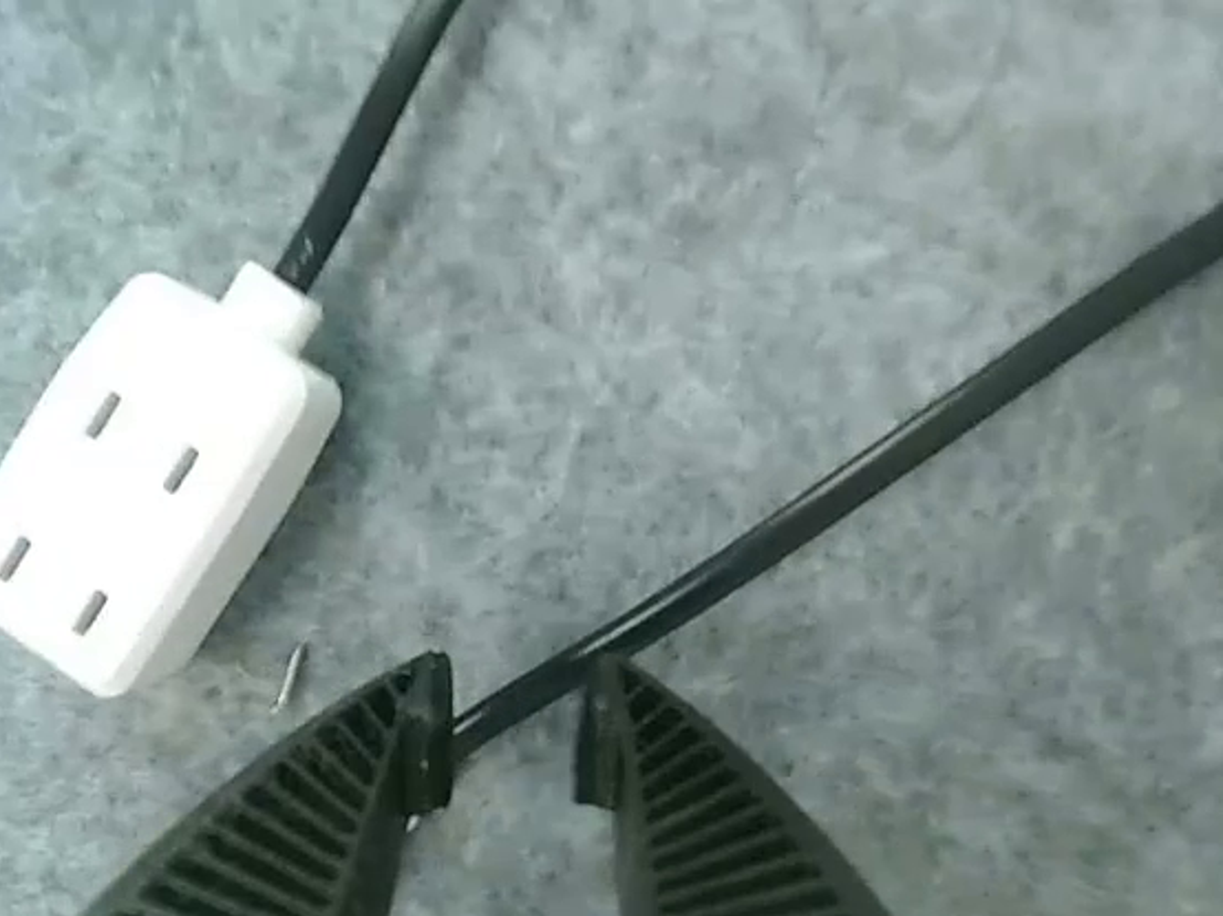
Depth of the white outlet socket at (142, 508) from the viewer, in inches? Depth: 4.8 inches.
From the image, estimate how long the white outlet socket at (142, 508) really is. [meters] About 0.056 meters, I think.
